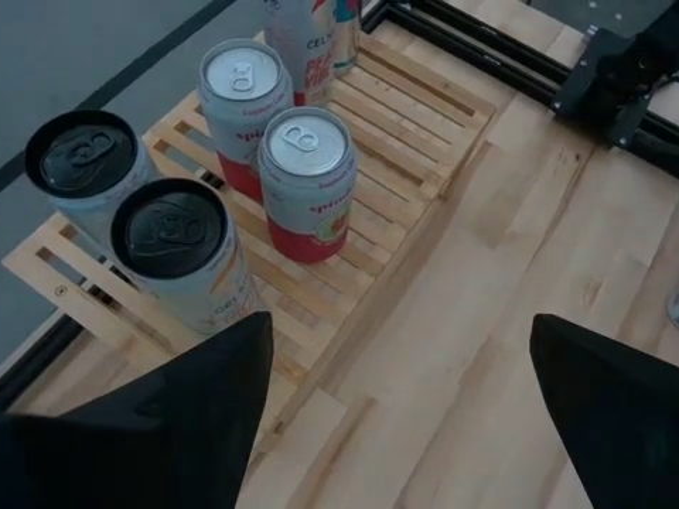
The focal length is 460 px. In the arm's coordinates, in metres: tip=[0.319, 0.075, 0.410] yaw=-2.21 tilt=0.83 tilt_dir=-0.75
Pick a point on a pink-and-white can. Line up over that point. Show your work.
Pink-and-white can: at (299, 27)
Spot straight below the gripper: (333, 457)
Gap right in the picture ≈ -0.046 m
Gap up in the picture ≈ 0.270 m
Picture right, in the arm's axes = (cos(yaw), sin(yaw)) = (cos(-2.21), sin(-2.21)) = (-0.597, -0.803)
Picture up, in the arm's axes = (-sin(yaw), cos(yaw)) = (0.803, -0.597)
Move = gap right × picture right + gap up × picture up = -0.046 × (-0.597, -0.803) + 0.270 × (0.803, -0.597) = (0.244, -0.124) m
Goal = tip + move = (0.319, 0.075) + (0.244, -0.124) = (0.563, -0.049) m
Distance to move = √(0.244² + (-0.124)²) = 0.274 m
Already lined up (within 0.02 m)? 0.274 ≥ 0.02, so no
